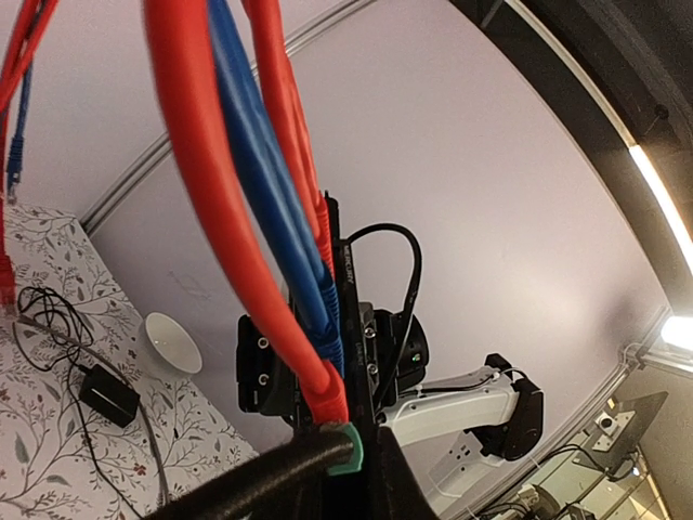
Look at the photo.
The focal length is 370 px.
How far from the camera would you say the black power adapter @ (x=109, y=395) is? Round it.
36 cm.
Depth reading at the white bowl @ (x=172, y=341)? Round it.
55 cm.
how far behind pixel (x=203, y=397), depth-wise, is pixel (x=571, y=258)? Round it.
10 cm.
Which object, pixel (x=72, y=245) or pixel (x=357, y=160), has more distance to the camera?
Pixel (x=357, y=160).
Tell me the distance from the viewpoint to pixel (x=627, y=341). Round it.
69 cm.
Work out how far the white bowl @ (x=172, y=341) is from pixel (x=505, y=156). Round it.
73 cm.
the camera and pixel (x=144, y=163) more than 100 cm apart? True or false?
False.
